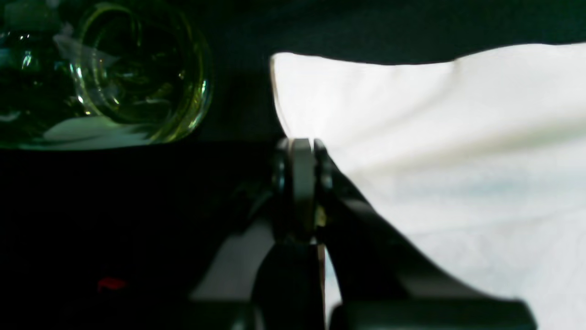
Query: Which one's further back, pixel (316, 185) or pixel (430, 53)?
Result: pixel (430, 53)
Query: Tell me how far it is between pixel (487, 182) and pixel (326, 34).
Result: approximately 5.2 in
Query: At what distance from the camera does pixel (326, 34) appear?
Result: approximately 6.1 in
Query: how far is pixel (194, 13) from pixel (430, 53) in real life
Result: approximately 6.2 in
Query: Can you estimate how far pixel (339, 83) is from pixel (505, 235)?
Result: approximately 5.6 in
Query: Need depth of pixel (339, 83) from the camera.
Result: approximately 6.0 in
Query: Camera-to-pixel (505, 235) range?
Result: approximately 6.2 in
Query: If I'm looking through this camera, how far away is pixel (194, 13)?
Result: approximately 6.8 in
